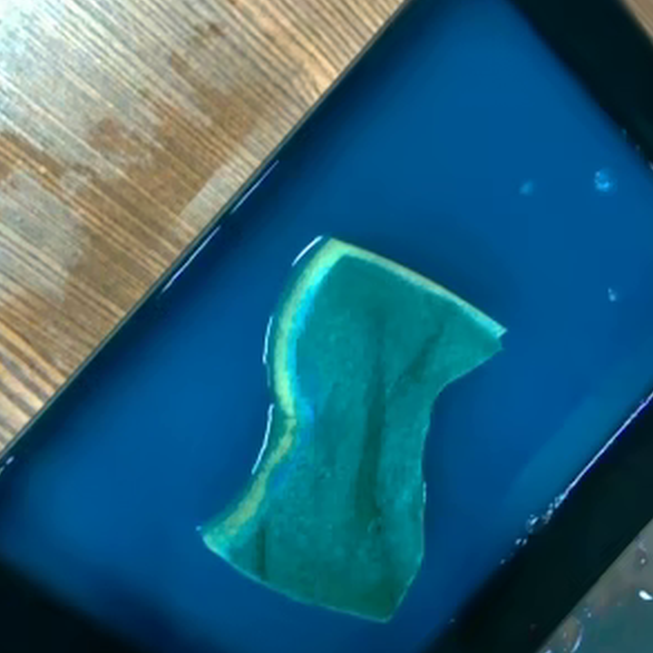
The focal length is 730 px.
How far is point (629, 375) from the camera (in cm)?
28.1
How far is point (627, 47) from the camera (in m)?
0.227
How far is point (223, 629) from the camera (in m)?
0.264
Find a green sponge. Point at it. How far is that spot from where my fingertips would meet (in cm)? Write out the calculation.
Where the fingertips would meet: pixel (307, 552), depth ≈ 9.5 cm
Green sponge: pixel (375, 337), depth ≈ 22.8 cm
Ahead = object depth - fingertip depth = 22.8 - 9.5 = 13.3 cm
Right of the fingertips ≈ 2.0 cm
Down from the fingertips ≈ -2.1 cm
Total distance = sqrt(ahead^2 + right^2 + down^2) = sqrt(13.3^2 + 2.0^2 + (-2.1)^2) = 13.6 cm
